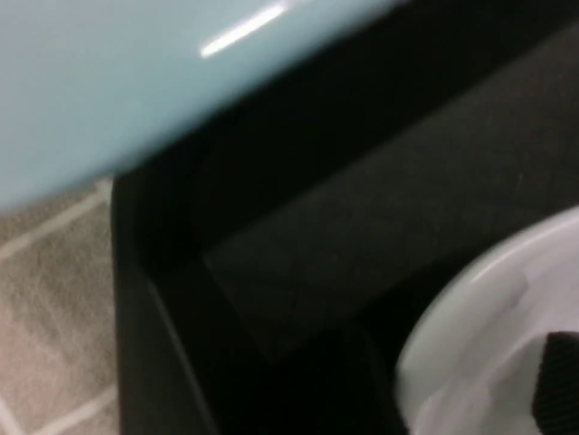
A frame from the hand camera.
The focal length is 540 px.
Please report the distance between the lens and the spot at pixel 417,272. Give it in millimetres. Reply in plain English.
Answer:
The depth is 122 mm.
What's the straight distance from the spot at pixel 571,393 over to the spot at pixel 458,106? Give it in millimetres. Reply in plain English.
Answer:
That's roughly 61 mm.
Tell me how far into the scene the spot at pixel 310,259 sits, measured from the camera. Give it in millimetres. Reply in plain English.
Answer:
About 119 mm.
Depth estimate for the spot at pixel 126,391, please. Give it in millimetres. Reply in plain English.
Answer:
Roughly 110 mm from the viewpoint.
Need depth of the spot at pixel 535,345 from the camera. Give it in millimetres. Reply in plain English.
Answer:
114 mm, roughly.
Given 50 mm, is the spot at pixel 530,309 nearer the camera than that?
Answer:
no
